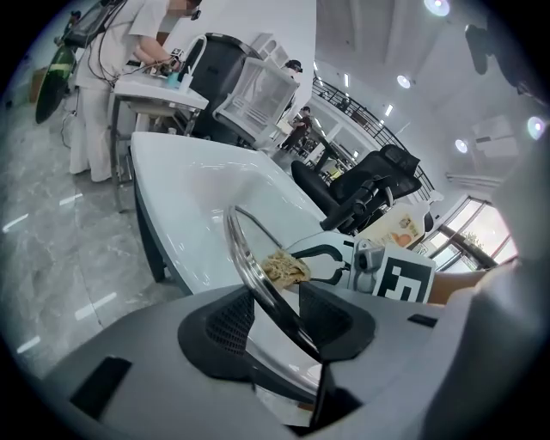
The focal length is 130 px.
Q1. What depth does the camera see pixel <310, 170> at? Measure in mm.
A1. 913

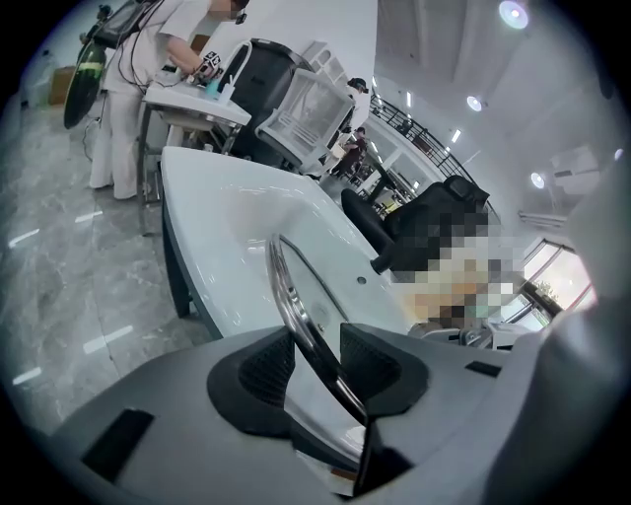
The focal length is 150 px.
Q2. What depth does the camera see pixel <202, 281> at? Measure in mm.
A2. 110

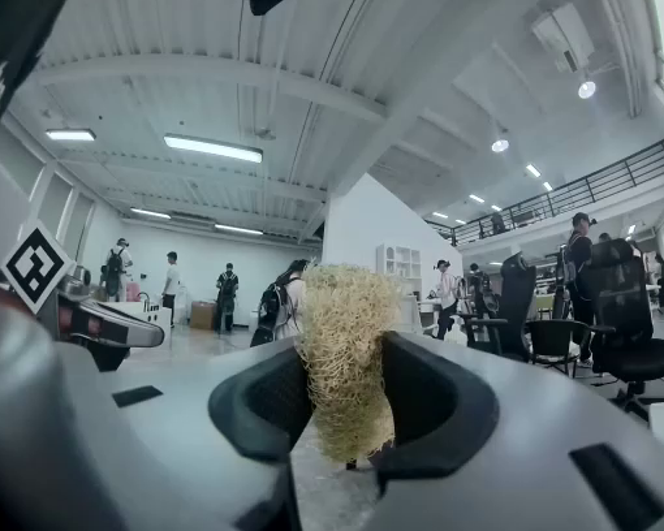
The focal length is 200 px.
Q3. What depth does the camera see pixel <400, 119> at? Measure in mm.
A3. 1333

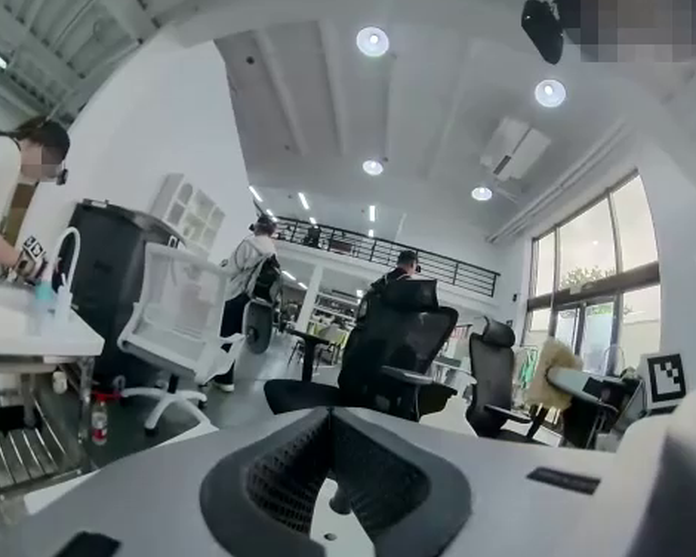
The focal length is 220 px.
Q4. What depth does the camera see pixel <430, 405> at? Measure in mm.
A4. 1017

